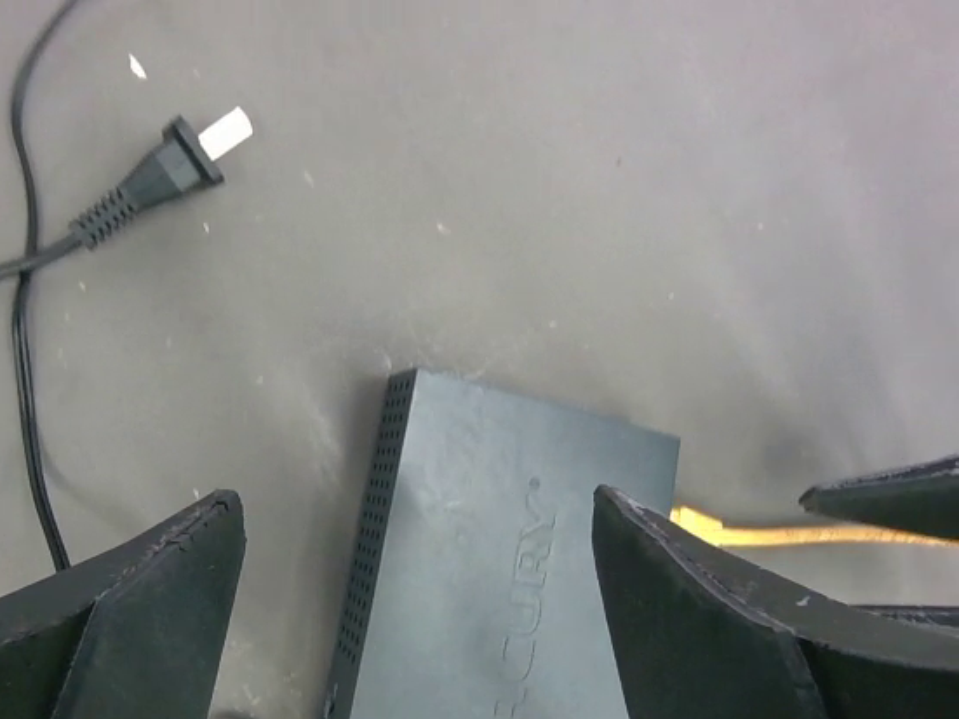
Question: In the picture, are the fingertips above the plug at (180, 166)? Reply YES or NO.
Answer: NO

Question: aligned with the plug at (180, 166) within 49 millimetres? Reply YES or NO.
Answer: NO

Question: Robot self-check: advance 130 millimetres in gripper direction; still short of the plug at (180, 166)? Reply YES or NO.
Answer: NO

